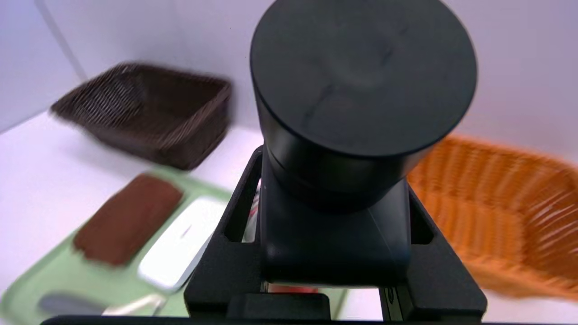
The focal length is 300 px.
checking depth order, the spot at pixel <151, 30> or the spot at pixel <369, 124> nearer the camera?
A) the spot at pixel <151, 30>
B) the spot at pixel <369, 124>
B
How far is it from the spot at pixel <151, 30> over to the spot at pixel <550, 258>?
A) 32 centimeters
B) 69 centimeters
B
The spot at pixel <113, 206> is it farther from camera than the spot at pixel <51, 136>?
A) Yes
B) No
B
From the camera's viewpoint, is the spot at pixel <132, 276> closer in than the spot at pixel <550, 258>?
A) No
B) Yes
A
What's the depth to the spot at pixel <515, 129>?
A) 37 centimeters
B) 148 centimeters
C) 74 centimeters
A
